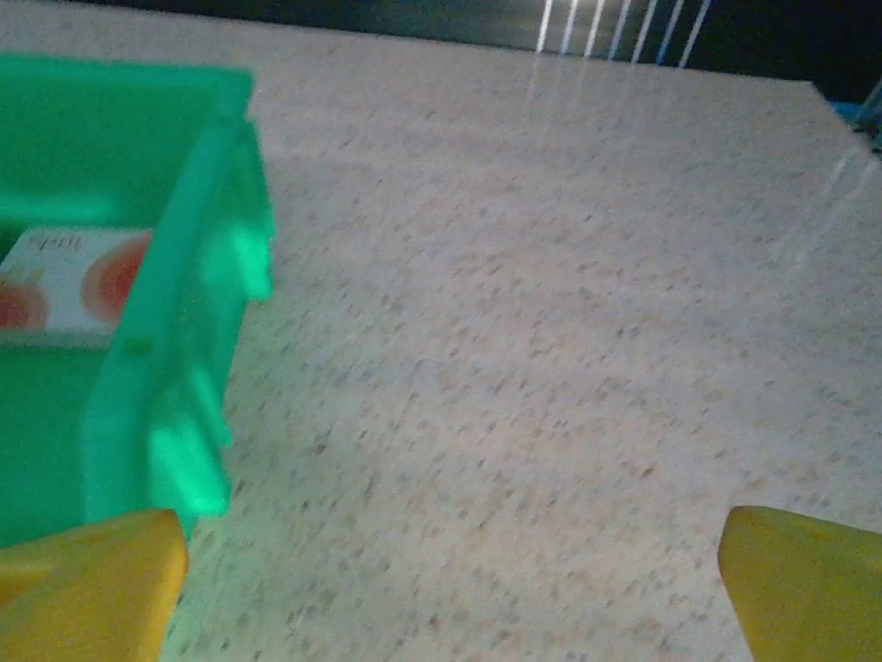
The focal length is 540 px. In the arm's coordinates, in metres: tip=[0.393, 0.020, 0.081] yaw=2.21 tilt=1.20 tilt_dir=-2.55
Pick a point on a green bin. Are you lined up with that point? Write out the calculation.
Green bin: at (179, 345)
Spot straight below the gripper: (423, 641)
Gap right in the picture ≈ -0.059 m
Gap up in the picture ≈ 0.041 m
Picture right, in the arm's axes = (cos(yaw), sin(yaw)) = (cos(2.21), sin(2.21)) = (-0.597, 0.803)
Picture up, in the arm's axes = (-sin(yaw), cos(yaw)) = (-0.803, -0.597)
Move = gap right · picture right + gap up · picture up = -0.059 · (-0.597, 0.803) + 0.041 · (-0.803, -0.597) = (0.002, -0.072) m
Target = tip + move = (0.393, 0.020) + (0.002, -0.072) = (0.395, -0.052) m
Length of the move = √(0.002² + (-0.072)²) = 0.072 m
Lined up (within 0.02 m)? 0.072 ≥ 0.02, so no
